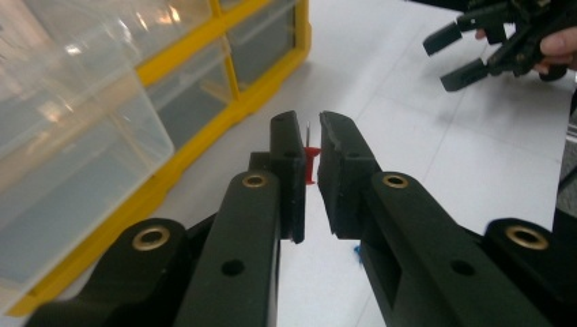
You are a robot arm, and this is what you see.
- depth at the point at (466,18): 33.7 cm.
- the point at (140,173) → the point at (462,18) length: 37.7 cm.
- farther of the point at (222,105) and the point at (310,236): The point at (222,105).
